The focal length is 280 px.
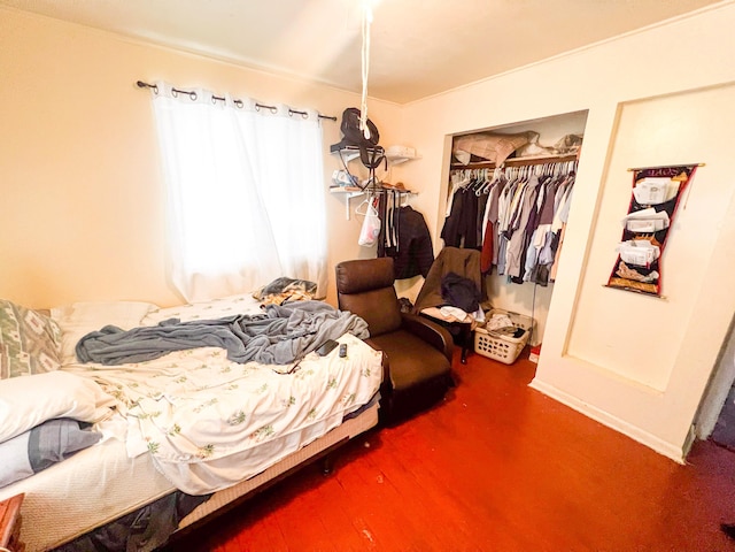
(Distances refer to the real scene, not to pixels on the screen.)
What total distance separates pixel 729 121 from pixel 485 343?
2070 millimetres

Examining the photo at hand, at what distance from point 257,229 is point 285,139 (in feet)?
2.57

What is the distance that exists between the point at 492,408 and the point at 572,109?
213 cm

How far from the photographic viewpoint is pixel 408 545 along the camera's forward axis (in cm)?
124

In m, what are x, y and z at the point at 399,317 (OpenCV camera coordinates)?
(0.27, 0.36, 2.42)

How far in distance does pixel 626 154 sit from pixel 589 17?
802 millimetres

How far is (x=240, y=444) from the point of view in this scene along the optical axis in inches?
45.8

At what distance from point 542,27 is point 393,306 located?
200cm

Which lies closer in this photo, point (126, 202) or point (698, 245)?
point (698, 245)

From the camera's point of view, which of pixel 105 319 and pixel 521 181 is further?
pixel 521 181

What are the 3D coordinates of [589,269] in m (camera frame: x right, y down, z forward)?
(1.57, -0.04, 2.00)

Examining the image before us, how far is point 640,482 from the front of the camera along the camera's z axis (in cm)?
155

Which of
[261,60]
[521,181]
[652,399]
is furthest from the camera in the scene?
[521,181]

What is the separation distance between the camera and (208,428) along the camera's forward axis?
110cm

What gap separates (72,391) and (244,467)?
683 millimetres

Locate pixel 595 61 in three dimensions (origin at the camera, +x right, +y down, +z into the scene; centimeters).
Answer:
(141, -133, 176)

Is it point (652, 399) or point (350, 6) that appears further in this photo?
point (652, 399)

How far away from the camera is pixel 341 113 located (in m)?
2.66

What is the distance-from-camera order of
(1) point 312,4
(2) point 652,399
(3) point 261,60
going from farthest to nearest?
(3) point 261,60 > (2) point 652,399 > (1) point 312,4

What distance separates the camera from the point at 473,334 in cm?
280

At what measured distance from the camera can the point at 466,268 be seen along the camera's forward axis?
275cm

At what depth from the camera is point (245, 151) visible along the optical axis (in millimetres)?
2162

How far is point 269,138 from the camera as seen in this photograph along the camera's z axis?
2.30 metres
